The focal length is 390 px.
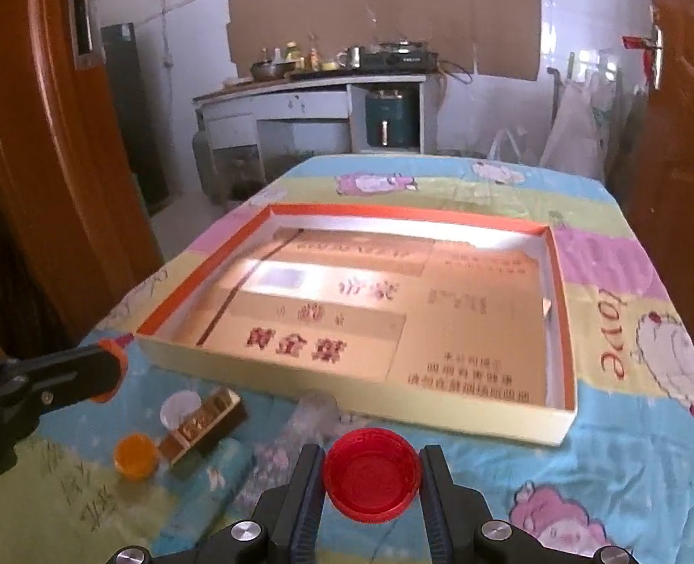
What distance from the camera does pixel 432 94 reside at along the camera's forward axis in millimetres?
1636

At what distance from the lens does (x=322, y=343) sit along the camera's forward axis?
0.27 metres

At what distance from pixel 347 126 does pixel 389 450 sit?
2.00 m

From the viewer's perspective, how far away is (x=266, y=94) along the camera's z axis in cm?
172.7

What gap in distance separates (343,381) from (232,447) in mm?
74

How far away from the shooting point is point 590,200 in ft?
1.62

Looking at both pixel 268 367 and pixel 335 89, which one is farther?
pixel 335 89

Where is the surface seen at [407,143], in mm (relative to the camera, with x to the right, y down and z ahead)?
(271, -665, 1765)

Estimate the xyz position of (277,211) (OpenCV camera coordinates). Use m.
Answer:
(-0.079, -0.081, 0.436)

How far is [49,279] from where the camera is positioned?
29.3 cm

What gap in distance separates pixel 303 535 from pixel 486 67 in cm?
219.4

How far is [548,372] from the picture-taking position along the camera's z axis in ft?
0.75

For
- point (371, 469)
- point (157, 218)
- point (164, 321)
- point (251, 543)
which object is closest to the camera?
point (251, 543)

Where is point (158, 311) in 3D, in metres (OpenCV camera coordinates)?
(-0.151, 0.018, 0.288)

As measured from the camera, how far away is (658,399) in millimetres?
196

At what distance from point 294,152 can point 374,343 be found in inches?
81.96

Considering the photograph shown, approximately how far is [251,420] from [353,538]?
99mm

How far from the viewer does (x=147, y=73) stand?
2345 millimetres

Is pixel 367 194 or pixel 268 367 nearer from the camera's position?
pixel 268 367

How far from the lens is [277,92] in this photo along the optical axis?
1.71 metres

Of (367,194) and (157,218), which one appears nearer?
(367,194)

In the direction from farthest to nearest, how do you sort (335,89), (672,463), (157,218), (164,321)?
(157,218) → (335,89) → (164,321) → (672,463)

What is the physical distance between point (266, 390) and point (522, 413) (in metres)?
0.15
